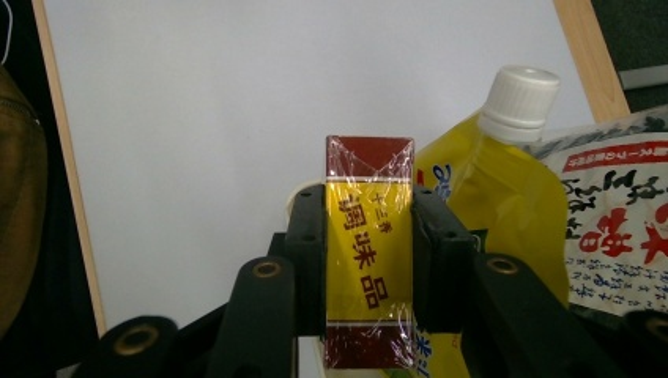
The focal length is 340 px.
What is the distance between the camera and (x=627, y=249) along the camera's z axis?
160mm

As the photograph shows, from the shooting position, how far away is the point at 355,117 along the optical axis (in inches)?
12.92

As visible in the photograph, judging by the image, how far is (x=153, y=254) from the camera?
28.2 centimetres

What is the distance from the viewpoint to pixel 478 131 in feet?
0.44

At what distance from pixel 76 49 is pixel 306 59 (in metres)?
0.20

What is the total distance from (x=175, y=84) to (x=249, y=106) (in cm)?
6.7

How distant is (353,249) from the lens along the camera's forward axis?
93mm

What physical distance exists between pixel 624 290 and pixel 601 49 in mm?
380

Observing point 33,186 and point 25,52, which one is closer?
point 33,186

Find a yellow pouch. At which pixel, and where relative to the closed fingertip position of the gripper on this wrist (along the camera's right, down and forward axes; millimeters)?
[504,205], offset (51, -1, 7)

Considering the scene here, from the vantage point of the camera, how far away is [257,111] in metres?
0.31

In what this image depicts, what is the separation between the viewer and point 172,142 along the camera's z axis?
0.30 m

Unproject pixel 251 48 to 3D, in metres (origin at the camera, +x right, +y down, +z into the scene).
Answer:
(-0.077, -0.133, 0.321)

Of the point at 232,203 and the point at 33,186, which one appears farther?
the point at 33,186

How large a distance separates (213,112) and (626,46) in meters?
1.58

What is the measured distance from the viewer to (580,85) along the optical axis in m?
0.38

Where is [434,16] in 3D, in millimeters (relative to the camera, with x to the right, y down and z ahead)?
(106, -182, 359)

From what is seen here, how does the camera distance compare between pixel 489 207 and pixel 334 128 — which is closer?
pixel 489 207

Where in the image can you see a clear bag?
(623, 229)
